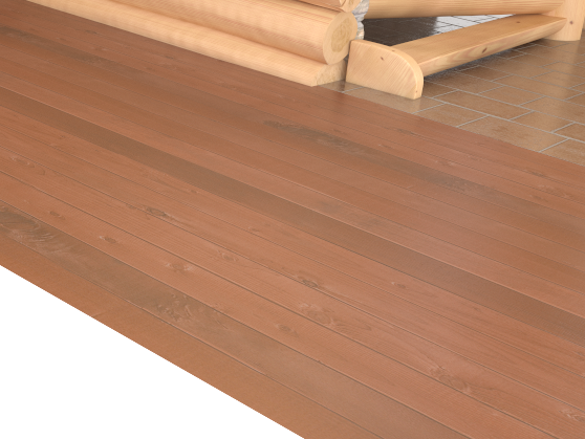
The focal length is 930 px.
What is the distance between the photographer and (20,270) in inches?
125

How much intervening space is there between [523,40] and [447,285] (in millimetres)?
4603

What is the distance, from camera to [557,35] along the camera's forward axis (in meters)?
8.34

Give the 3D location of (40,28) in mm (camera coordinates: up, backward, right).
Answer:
(1349, -6592, -1785)

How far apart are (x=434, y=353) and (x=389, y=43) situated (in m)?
4.81

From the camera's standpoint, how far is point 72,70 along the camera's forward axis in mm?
5658

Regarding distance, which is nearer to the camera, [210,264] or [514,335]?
[514,335]

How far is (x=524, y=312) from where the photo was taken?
131 inches

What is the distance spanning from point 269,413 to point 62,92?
3162 millimetres

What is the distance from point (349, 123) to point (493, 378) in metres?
2.62

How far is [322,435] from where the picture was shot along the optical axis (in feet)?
8.22

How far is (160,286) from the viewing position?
320 centimetres

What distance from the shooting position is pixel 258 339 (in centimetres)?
294

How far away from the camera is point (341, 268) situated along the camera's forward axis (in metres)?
3.50

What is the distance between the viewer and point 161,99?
17.4 ft

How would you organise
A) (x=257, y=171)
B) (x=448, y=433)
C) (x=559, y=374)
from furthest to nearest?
(x=257, y=171), (x=559, y=374), (x=448, y=433)

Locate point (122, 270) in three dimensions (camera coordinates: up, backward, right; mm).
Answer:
(-182, -3274, -604)

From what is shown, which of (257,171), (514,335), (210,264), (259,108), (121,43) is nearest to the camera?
(514,335)

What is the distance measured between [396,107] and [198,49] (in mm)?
1546

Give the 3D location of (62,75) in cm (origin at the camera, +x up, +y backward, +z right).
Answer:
(85, -552, -137)

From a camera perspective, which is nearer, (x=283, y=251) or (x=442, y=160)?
(x=283, y=251)

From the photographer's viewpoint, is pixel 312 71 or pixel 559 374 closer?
pixel 559 374

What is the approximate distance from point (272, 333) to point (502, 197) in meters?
1.85
